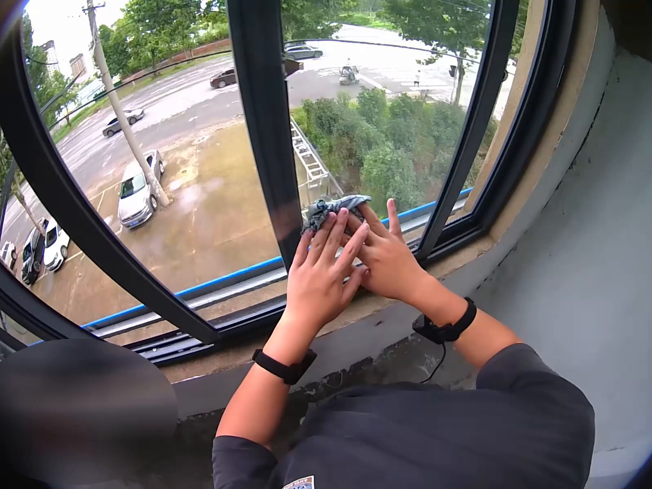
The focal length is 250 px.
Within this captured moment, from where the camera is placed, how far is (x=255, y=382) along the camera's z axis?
314 millimetres

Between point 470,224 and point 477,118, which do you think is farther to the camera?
point 470,224

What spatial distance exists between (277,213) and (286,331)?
0.170 m

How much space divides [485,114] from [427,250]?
39.7cm

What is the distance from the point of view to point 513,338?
1.082 ft

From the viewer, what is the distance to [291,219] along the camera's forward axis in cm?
37.0

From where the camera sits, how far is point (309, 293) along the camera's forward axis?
351 millimetres

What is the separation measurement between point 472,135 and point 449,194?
0.474 ft

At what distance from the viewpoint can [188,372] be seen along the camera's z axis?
1.730ft

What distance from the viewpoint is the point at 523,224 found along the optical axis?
3.052 feet

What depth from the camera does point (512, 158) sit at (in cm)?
49.9

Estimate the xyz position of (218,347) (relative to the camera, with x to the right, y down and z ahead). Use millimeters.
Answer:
(-277, 267, 569)

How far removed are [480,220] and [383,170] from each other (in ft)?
15.359

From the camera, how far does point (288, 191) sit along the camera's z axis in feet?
1.078

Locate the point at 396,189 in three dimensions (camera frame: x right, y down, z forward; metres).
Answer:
(1.431, -1.117, 4.901)

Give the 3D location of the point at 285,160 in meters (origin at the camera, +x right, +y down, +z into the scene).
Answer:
(-0.048, -0.100, 0.286)

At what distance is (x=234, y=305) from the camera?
65.3 cm

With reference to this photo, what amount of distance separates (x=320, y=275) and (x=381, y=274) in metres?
0.091

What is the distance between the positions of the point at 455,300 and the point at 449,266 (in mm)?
359
